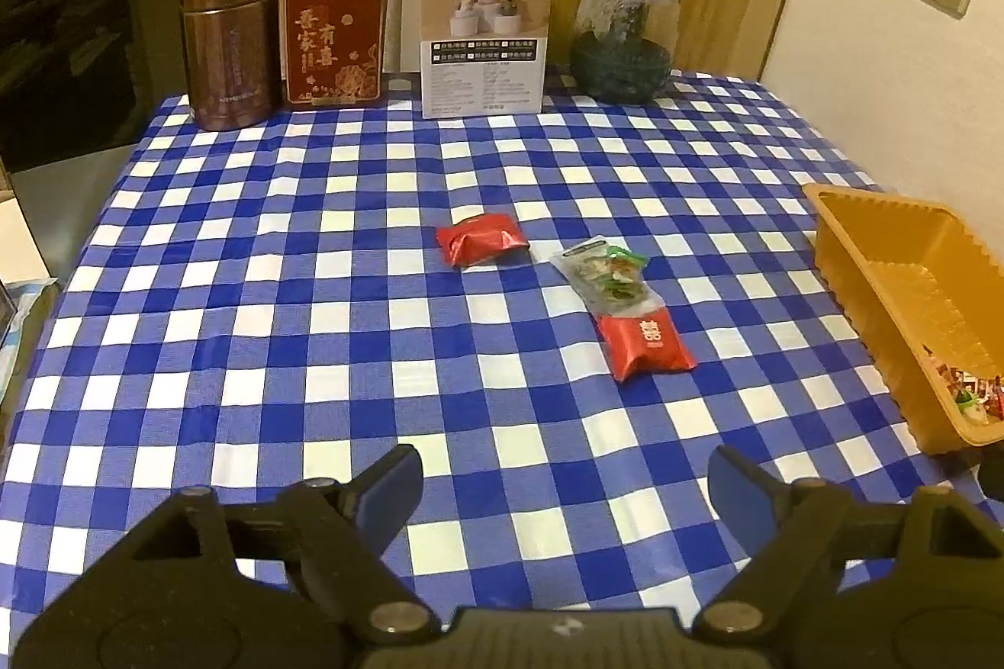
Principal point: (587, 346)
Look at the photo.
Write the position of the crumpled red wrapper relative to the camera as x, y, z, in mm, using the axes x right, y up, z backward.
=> [-63, 55, -417]
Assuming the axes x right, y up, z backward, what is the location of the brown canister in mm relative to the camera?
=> [-341, 280, -449]
